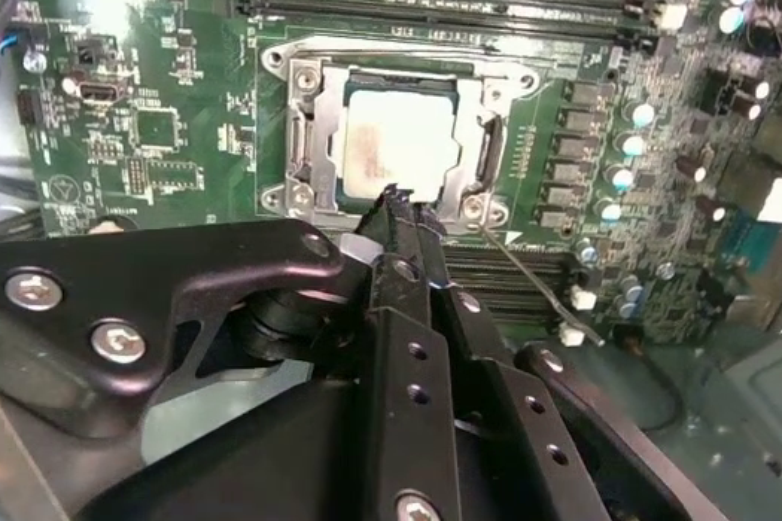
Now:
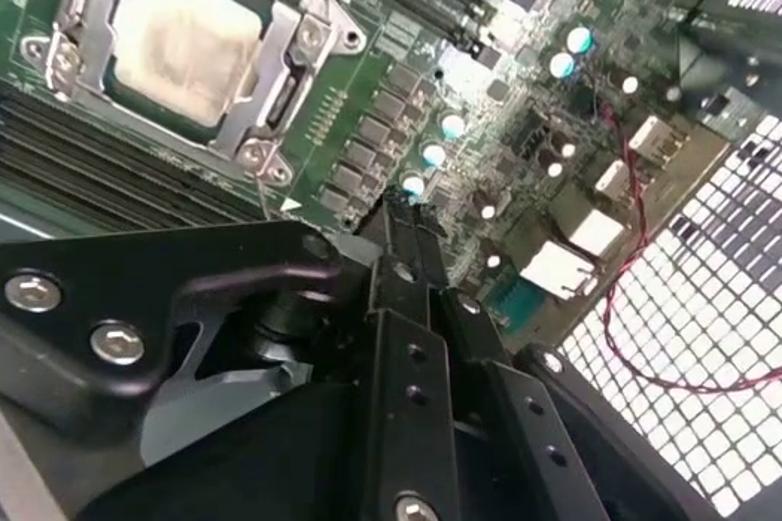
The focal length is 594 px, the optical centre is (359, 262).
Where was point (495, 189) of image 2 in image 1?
[695, 150]
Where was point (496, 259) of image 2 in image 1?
[721, 211]
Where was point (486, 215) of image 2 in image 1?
[699, 177]
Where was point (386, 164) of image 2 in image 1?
[588, 169]
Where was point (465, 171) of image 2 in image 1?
[662, 146]
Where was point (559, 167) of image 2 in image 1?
[757, 108]
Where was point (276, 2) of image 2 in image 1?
[457, 80]
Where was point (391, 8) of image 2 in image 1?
[552, 40]
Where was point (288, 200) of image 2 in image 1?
[509, 233]
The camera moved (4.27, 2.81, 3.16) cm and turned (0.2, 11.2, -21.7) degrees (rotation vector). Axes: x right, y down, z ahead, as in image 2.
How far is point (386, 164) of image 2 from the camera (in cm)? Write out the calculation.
In image 1: (588, 169)
Lens distortion: small
Without the rotation = (588, 169) rotated by (-0.2, -11.2, 21.7) degrees = (481, 241)
Shift in x = 481 - 386 = 95 px
Pixels from centre = 481 - 359 = 122 px
Depth = (focal length * move right - pixels from centre * move ahead) / shift = (594 * 4.27 - 122 * 3.16) / 95 = (2536.38 - 385.52) / 95 = 2150.86 / 95 = 22.6 cm
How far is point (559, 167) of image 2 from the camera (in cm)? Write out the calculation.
In image 1: (757, 108)
Lens distortion: small
Without the rotation = (757, 108) rotated by (-0.2, -11.2, 21.7) degrees = (633, 247)
Shift in y = 247 - 167 = 80 px
Pixels from centre = 247 - 262 = -15 px
Depth = (focal length * move down - pixels from centre * move ahead) / shift = (594 * 2.81 - (-15) * 3.16) / 80 = (1669.14 - (-47.4)) / 80 = 1716.54 / 80 = 21.5 cm
